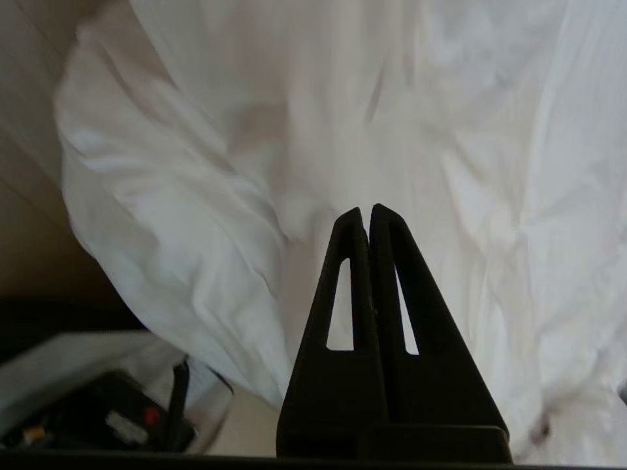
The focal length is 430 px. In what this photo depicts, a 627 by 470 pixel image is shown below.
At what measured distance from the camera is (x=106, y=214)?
1.152ft

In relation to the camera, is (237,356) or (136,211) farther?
(237,356)

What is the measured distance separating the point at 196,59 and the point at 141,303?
0.774 feet

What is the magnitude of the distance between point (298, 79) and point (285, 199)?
9.0 centimetres

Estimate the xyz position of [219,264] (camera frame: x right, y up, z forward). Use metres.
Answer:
(-0.075, -0.023, 0.340)

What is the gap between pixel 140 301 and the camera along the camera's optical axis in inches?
16.14

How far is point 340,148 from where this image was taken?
0.350 meters

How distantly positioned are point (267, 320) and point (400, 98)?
0.767ft

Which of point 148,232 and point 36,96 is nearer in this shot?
point 148,232

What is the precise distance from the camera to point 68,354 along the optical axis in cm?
60.1

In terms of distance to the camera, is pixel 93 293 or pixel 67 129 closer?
pixel 67 129

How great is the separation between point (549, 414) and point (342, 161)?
1025mm

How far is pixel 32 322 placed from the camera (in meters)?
0.613

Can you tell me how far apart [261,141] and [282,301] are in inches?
5.75

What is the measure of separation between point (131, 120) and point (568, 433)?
1.204m

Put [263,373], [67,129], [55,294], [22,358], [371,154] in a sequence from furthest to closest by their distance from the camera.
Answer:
[55,294]
[22,358]
[263,373]
[371,154]
[67,129]

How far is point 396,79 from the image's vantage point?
365mm

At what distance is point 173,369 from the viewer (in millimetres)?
687

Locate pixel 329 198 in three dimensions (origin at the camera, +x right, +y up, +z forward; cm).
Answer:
(1.3, 3.0, 35.6)

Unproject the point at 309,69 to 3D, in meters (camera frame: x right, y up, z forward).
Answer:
(-0.003, 0.124, 0.321)

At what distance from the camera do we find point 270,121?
31.3 cm

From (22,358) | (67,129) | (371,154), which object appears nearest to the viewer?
(67,129)

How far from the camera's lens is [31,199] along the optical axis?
72.4 cm
